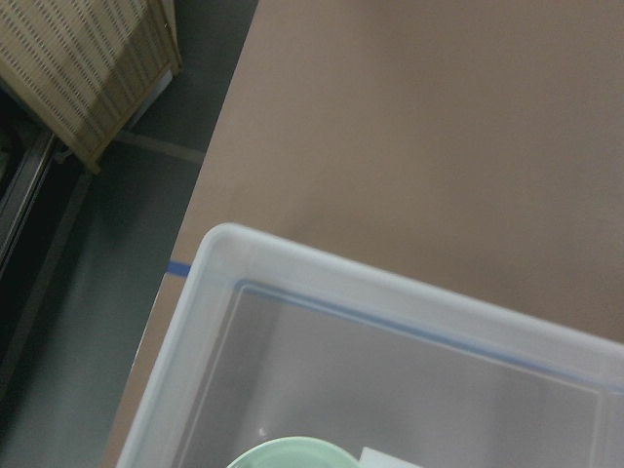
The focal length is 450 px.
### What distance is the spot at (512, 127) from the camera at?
40.0 centimetres

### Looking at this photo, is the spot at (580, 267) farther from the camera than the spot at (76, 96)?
no

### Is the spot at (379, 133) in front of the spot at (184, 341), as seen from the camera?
no

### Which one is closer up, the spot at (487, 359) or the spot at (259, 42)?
the spot at (487, 359)

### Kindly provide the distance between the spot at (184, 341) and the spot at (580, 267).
31.5 centimetres

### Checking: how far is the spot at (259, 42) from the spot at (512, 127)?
23.6 centimetres

